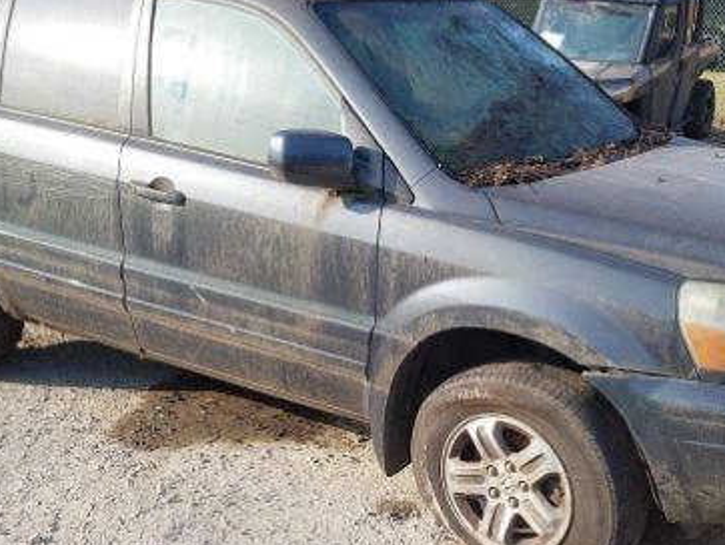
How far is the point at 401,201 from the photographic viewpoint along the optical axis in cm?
378

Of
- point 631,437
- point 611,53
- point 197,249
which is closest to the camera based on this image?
point 631,437

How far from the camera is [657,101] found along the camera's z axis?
11386mm

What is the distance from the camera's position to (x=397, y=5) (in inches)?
177

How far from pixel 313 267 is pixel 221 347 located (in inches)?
23.6

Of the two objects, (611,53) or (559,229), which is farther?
(611,53)

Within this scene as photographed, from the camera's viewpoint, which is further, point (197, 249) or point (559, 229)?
point (197, 249)

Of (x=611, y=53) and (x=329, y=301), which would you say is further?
(x=611, y=53)

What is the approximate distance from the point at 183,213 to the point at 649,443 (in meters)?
1.91

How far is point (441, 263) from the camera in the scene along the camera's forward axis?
12.0 ft

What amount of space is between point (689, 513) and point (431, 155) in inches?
55.8

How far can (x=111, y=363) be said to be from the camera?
569cm

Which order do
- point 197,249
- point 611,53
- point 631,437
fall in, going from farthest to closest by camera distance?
point 611,53, point 197,249, point 631,437

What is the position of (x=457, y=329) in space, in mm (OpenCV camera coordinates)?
(309, 185, 3707)

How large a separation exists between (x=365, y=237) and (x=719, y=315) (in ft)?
3.88

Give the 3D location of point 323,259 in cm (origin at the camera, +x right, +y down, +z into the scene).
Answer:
(-13, -4, 393)

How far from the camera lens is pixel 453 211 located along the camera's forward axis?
368 centimetres

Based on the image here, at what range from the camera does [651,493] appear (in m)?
3.56

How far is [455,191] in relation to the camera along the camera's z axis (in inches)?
146

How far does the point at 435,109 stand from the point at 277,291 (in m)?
0.86

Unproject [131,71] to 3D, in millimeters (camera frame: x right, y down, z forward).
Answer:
(-894, -778, 4488)

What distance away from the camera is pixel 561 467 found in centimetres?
352

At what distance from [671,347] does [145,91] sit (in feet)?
7.42
